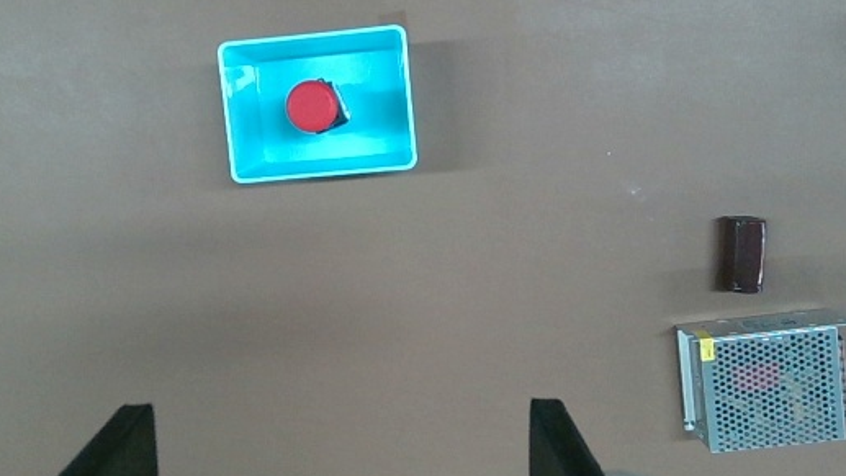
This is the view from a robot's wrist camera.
Q: Would a 30 inches advance of the TCP along its approach vector fall short of the cyan box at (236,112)? (yes/no)
A: no
Q: What is the two-direction offset between the gripper axis and the red button?
A: 1.8 inches left / 3.5 inches up
Q: Right or left: which way to slide the gripper toward the cyan box?
A: left
Q: Would the gripper still be short of the red button after advancing 9 inches in the direction it points? (yes/no)
A: yes
